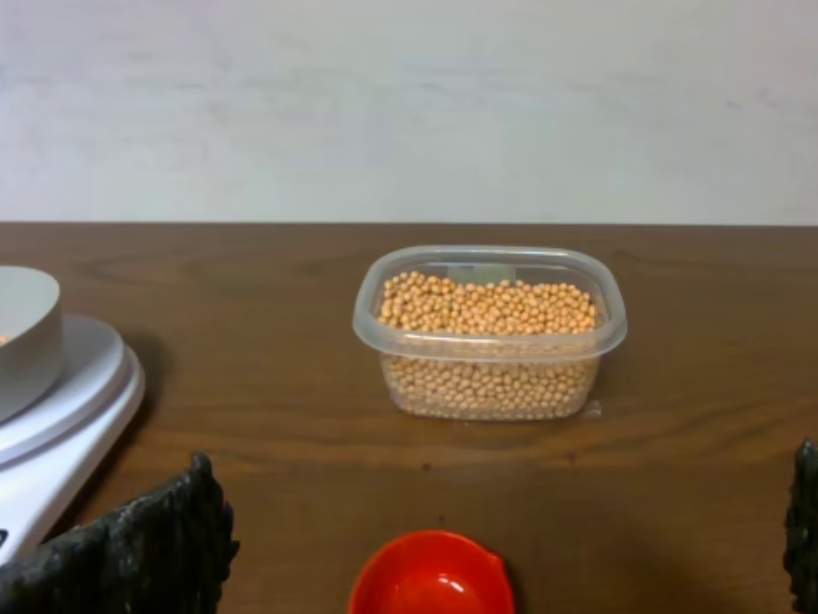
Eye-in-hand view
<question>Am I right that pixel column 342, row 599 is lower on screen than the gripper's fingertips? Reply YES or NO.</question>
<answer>YES.</answer>
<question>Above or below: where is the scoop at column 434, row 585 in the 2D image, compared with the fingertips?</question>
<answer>Below.</answer>
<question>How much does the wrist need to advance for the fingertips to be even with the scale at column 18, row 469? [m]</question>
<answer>0.143 m.</answer>
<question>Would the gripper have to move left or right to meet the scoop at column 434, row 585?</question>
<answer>Left.</answer>
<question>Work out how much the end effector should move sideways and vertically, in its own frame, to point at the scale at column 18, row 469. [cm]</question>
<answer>23.4 cm to the left, then 11.2 cm down.</answer>
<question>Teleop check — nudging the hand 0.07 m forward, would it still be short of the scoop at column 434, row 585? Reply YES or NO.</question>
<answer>YES.</answer>
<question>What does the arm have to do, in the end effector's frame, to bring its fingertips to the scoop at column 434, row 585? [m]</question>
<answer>0.027 m to the left, then 0.134 m down, then 0.099 m forward.</answer>
